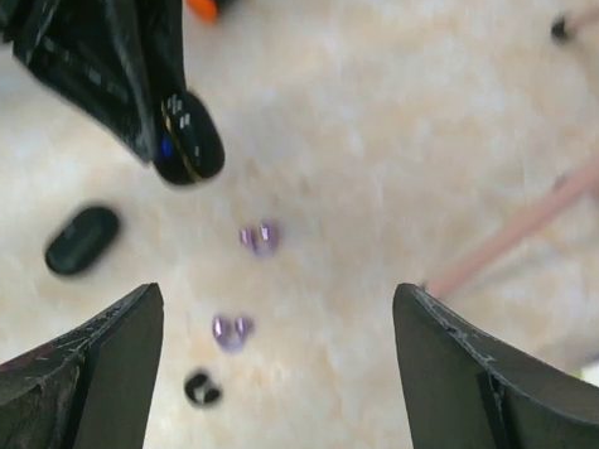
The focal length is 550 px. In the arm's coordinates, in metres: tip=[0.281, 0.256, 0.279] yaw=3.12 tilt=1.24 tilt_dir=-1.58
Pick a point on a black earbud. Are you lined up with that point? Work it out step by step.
Black earbud: pixel (191, 160)
Going straight down, the gripper lands at: (291, 381)
Offset right in the picture ≈ -0.051 m
Offset up in the picture ≈ 0.098 m
Picture right, in the arm's axes = (cos(yaw), sin(yaw)) = (cos(3.12), sin(3.12)) = (-1.000, 0.022)
Picture up, in the arm's axes = (-sin(yaw), cos(yaw)) = (-0.022, -1.000)
Move = offset right * picture right + offset up * picture up = -0.051 * (-1.000, 0.022) + 0.098 * (-0.022, -1.000) = (0.049, -0.099) m
New position = tip + move = (0.281, 0.256) + (0.049, -0.099) = (0.330, 0.157) m
Distance to move = sqrt(0.049^2 + (-0.099)^2) = 0.110 m
Lined up (within 0.02 m)? 0.110 >= 0.02, so no
